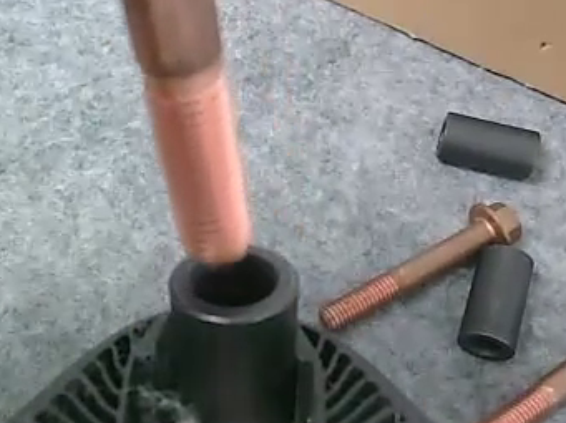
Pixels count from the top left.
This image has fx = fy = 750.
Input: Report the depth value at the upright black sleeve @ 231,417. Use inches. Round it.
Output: About 5 inches from the camera.
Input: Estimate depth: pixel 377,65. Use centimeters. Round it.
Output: Roughly 30 centimeters from the viewpoint.
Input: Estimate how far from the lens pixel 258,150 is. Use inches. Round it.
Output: Maybe 11 inches.
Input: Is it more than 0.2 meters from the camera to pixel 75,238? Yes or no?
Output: yes
